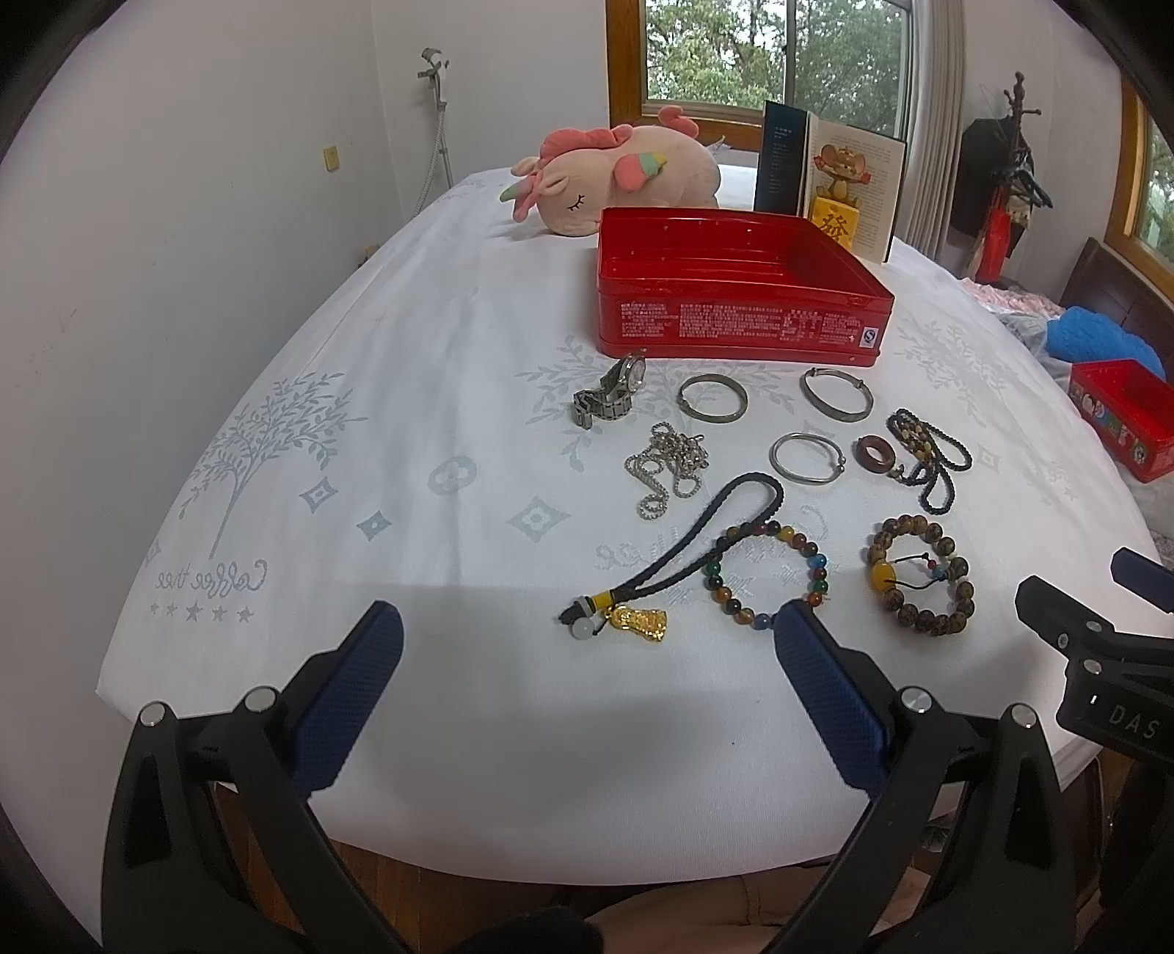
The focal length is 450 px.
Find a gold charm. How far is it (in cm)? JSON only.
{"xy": [650, 624], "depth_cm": 19.9}
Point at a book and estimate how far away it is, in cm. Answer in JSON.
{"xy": [829, 173], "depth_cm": 44.6}
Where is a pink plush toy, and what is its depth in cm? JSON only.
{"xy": [580, 173], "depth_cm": 47.5}
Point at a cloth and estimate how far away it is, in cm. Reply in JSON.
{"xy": [409, 459], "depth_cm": 28.9}
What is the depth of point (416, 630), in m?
0.206
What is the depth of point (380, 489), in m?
0.272
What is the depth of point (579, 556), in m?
0.229
